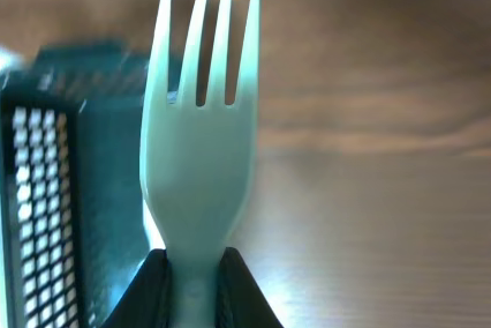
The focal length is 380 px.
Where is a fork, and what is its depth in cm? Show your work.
Pixel: (190, 171)
Edges: (140, 164), (253, 172)
Apparent span = √((253 - 140)² + (172 - 164)²) = 113 px
True span ≈ 2.7 cm
Distance from the camera = focal length × true span / apparent span = 380 × 2.7 / 113 = 9.1 cm
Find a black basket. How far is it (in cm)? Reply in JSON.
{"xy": [75, 241], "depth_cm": 29.2}
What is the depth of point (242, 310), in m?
0.065
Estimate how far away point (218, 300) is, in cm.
7.8
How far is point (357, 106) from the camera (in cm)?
26.7
